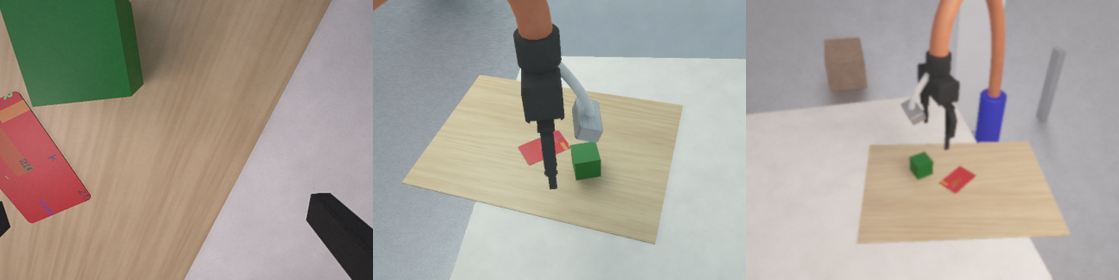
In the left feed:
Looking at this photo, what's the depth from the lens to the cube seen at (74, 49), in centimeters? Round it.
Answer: 9 centimeters
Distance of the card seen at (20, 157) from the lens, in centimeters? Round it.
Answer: 15 centimeters
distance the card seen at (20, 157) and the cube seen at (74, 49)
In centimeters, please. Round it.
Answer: 10 centimeters
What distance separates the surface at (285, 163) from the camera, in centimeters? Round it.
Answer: 17 centimeters
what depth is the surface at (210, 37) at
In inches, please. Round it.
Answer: 5 inches
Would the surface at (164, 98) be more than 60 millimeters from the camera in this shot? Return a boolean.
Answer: true
